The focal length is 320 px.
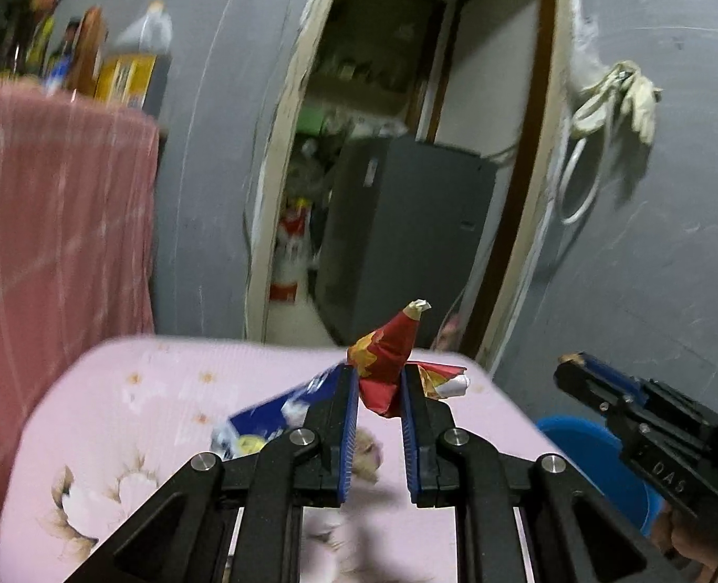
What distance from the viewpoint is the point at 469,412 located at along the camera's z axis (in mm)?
286

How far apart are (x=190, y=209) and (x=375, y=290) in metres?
0.74

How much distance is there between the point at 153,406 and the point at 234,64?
589 mm

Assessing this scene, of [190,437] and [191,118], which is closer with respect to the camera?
[190,437]

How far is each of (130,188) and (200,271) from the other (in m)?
0.27

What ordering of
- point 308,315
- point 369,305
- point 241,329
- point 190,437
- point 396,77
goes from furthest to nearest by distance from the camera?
point 396,77
point 308,315
point 369,305
point 241,329
point 190,437

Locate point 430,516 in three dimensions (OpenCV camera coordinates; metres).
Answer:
(0.045, 0.149, 0.171)

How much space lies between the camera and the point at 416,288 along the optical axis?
4.000 ft

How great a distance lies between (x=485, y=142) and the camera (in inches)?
49.85

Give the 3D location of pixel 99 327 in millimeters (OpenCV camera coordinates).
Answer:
(-337, 45, 313)

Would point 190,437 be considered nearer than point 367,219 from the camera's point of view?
Yes

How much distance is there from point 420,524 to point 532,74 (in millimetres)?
1160

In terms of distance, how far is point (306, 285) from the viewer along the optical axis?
1677 mm

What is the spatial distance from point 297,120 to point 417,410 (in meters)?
0.65

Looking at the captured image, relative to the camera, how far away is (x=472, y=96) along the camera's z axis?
1.34 metres

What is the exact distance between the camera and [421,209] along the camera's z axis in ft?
3.60

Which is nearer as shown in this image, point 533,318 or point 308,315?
point 533,318

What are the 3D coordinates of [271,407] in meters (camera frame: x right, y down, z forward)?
(-0.072, 0.095, 0.246)

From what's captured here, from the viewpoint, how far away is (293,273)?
1603mm

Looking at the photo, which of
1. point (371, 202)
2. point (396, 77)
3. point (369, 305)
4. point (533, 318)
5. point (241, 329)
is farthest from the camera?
point (396, 77)

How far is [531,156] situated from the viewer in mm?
800

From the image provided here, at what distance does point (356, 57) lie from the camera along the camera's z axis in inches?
62.47

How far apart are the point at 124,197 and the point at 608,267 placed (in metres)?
1.06
